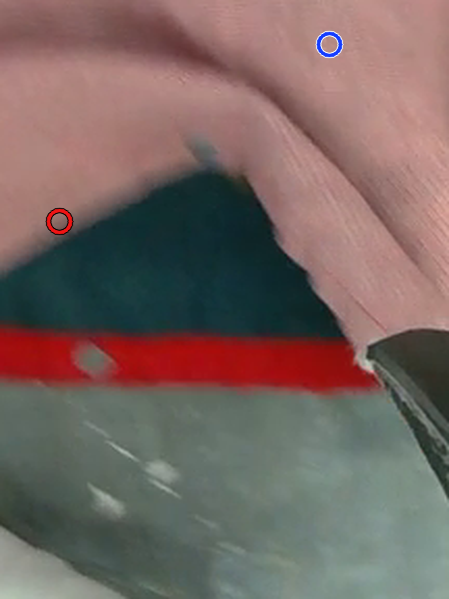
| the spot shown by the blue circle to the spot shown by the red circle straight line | 118 mm |
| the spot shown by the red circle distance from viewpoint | 334 mm |
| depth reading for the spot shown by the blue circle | 289 mm |
